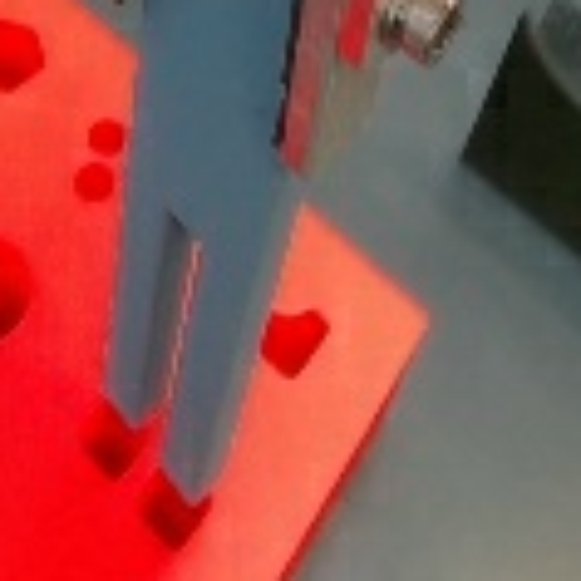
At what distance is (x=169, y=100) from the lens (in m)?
0.155

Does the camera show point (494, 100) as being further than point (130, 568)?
Yes

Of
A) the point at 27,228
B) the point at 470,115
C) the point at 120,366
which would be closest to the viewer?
the point at 120,366

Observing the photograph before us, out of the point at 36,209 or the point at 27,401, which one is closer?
the point at 27,401

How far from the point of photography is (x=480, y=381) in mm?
358

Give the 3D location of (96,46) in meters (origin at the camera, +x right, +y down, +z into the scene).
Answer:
(-0.085, -0.080, 0.324)

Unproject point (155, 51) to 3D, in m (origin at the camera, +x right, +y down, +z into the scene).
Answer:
(-0.027, -0.036, 0.151)

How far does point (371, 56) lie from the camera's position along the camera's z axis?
10.9 cm

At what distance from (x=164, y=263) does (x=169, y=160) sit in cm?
2.5

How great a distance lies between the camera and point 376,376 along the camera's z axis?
0.920 feet

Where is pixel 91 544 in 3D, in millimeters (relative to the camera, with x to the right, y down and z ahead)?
(-58, 55, 225)

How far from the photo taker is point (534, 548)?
32.4 cm

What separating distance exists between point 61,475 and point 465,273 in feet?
0.732

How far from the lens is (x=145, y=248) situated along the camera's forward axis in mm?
181

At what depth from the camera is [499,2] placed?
51.3cm

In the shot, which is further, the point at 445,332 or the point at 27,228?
the point at 445,332

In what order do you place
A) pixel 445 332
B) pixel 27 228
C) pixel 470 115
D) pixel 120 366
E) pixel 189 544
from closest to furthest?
1. pixel 120 366
2. pixel 189 544
3. pixel 27 228
4. pixel 445 332
5. pixel 470 115

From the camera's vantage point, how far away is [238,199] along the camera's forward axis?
0.155 meters

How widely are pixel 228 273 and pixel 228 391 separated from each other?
1.15 inches

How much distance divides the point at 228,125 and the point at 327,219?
0.776 feet

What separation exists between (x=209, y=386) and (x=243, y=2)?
0.260 feet

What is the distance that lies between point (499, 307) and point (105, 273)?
0.198 meters

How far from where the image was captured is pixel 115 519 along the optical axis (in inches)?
9.06
